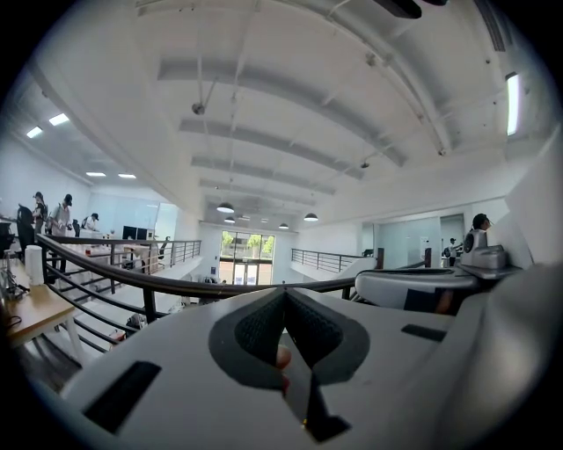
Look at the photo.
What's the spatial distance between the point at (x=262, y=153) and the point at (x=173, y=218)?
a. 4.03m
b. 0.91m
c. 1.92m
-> a
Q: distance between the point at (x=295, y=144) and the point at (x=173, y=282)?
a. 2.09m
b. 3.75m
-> b
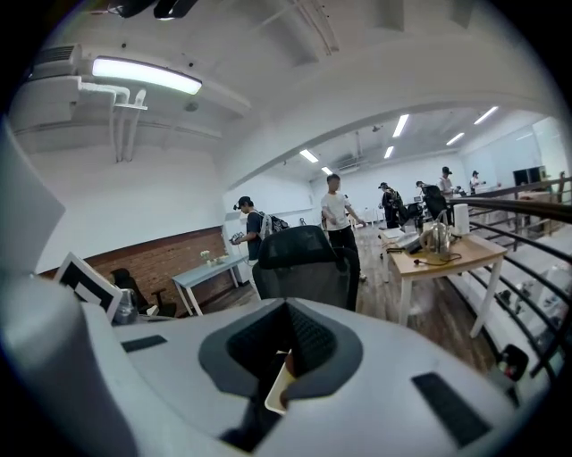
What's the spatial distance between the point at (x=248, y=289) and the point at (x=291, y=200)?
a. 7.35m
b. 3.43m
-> b
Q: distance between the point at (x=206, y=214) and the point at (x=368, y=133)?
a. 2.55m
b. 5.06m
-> b
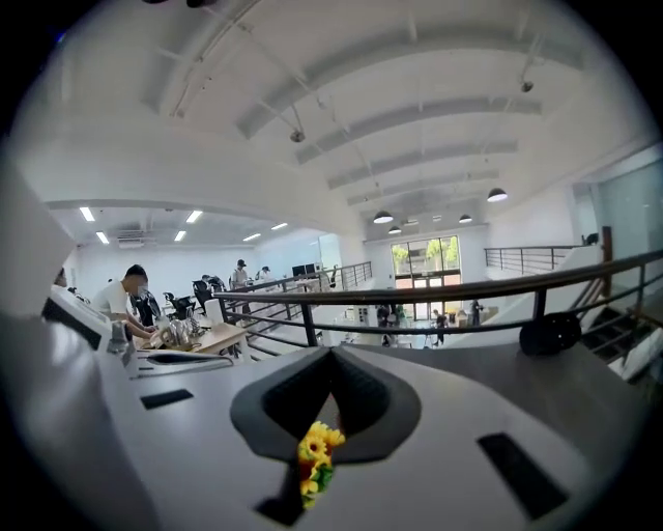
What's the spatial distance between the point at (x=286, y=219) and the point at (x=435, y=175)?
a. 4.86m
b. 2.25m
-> a
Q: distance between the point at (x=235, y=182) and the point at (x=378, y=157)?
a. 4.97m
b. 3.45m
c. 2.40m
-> b
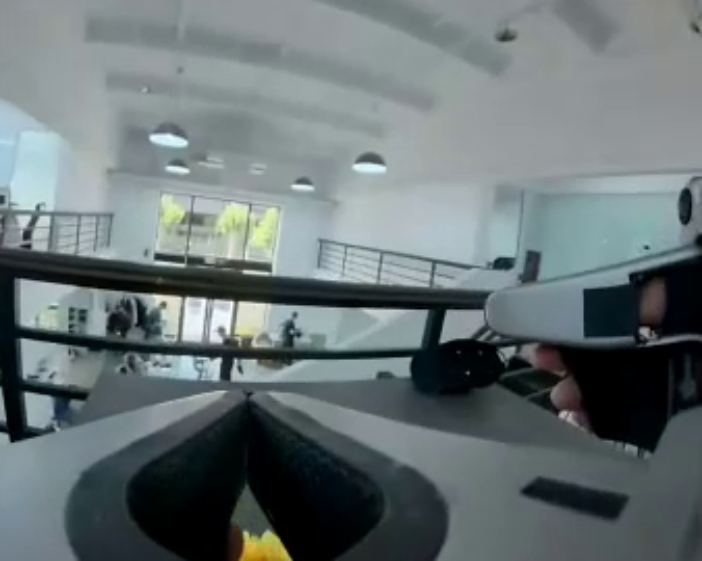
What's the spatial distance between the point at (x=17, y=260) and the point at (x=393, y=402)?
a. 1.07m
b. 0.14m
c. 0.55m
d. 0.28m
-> a
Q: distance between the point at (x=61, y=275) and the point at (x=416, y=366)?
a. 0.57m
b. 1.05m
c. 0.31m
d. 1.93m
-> b
